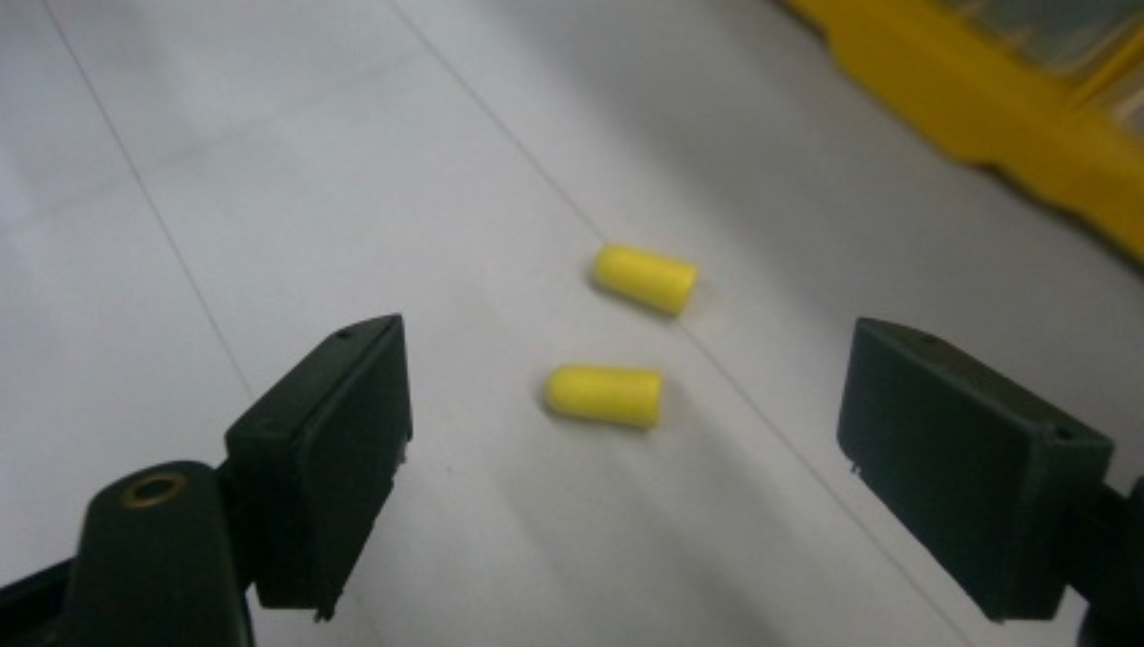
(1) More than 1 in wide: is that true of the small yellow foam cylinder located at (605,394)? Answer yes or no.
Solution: No.
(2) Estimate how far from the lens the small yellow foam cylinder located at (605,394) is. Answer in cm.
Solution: 12.6 cm.
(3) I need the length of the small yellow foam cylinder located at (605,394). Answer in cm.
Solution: 2.4 cm.
